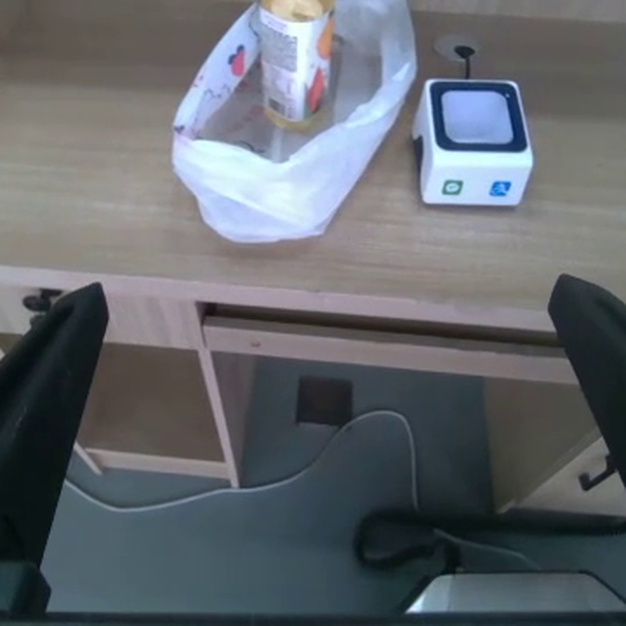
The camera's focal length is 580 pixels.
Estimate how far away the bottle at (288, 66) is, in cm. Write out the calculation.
Actual size: about 6.8 cm
Opposite edges: (261, 66), (329, 66)
Size in pixels = 329 - 261 = 68 px
Depth = focal length * actual size / size in pixels = 580 * 6.8 / 68 = 58.0 cm
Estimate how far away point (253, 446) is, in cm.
118.7
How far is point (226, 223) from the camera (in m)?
0.512
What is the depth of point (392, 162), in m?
0.604
